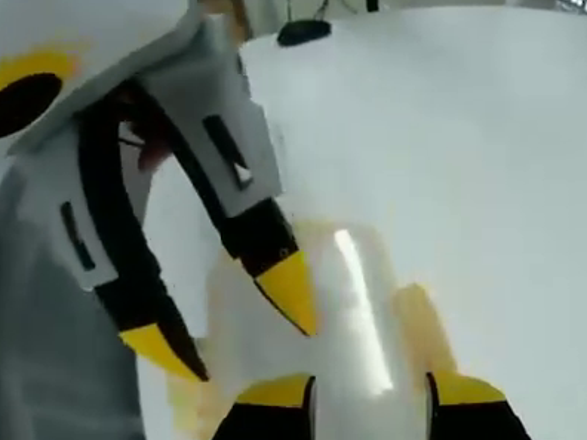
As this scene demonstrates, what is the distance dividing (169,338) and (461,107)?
364 mm

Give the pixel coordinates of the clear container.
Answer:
[334,350]

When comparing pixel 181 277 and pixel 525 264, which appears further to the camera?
pixel 181 277

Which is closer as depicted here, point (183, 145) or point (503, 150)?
point (183, 145)

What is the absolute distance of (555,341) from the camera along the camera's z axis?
0.520 ft

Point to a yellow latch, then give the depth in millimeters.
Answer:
[420, 317], 205 millimeters

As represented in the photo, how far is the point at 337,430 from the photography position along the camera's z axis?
0.585 ft

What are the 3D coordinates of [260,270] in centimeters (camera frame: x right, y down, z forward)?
(-1.3, 1.8, 11.6)

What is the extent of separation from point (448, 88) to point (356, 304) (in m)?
0.298

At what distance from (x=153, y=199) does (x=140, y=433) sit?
0.846 ft

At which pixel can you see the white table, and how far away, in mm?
[541, 202], 222 mm

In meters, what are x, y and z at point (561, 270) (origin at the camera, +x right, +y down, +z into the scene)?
(0.214, 0.042, 0.184)

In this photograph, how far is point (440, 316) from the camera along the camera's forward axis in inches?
7.90

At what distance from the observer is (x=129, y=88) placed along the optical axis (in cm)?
8.9

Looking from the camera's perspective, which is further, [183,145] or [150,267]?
[150,267]

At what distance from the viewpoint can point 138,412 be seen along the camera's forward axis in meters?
0.233

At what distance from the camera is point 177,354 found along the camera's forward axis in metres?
0.123

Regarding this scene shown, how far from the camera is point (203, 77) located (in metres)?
0.087

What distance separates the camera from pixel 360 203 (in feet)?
0.896

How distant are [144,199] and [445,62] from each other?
1.477 feet
